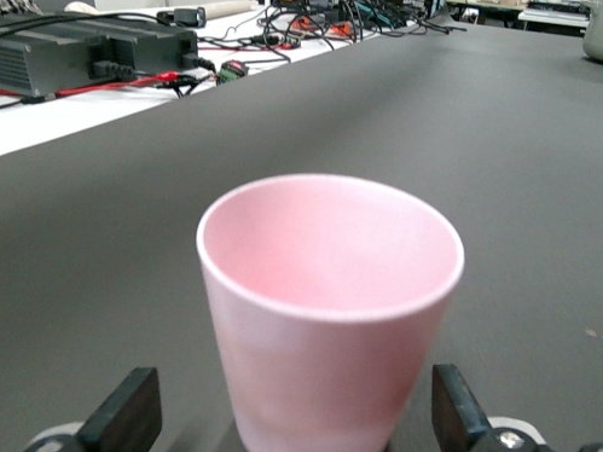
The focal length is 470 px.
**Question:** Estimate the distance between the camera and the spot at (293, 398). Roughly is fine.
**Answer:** 120 mm

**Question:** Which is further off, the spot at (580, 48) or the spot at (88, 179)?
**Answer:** The spot at (580, 48)

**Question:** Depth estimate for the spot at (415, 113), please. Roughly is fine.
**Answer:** 549 mm

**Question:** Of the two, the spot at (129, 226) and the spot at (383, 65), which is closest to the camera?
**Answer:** The spot at (129, 226)

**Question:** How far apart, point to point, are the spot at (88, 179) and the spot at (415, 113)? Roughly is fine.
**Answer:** 367 mm

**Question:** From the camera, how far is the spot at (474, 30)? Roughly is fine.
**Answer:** 1371 mm

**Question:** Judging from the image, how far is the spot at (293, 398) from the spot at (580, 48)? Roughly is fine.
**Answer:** 1406 mm

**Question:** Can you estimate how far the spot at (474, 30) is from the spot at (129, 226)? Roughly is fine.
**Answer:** 1381 mm

